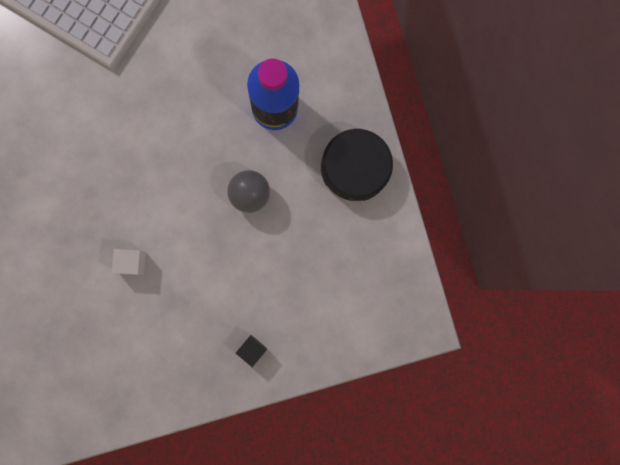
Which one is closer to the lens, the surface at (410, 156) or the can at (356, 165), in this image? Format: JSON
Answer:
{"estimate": "can at (356, 165)"}
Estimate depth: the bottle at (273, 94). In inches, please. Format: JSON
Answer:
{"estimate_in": 25.7}
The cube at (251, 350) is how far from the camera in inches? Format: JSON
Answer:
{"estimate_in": 27.8}
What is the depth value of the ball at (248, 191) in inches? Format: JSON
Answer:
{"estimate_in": 27.5}
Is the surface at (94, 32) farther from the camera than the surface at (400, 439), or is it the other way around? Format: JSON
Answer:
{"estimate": "surface at (400, 439)"}
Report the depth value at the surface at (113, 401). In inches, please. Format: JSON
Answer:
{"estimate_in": 28.4}
